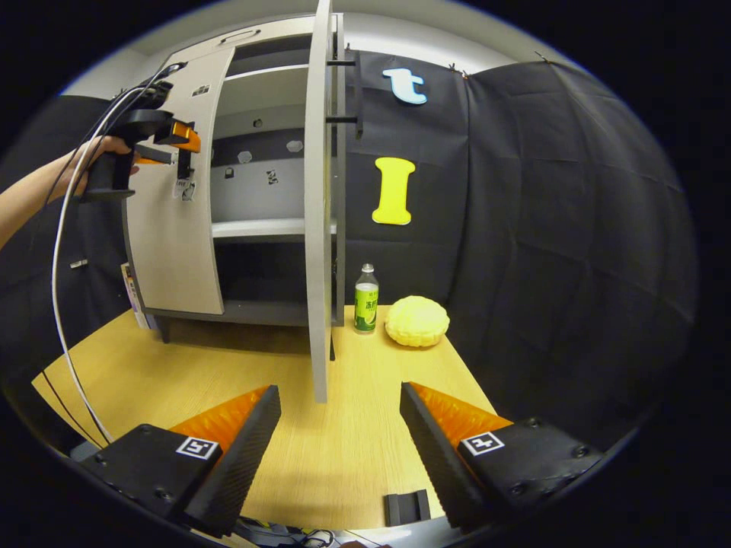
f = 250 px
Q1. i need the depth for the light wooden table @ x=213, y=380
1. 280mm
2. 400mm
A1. 2

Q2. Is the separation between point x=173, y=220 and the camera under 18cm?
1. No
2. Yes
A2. 1

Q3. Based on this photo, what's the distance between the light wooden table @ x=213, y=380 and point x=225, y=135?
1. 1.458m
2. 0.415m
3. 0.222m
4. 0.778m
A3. 4

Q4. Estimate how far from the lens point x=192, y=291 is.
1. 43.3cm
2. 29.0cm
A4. 1

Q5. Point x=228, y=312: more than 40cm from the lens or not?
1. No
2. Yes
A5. 2

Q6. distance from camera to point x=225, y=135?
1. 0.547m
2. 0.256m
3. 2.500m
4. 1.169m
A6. 1

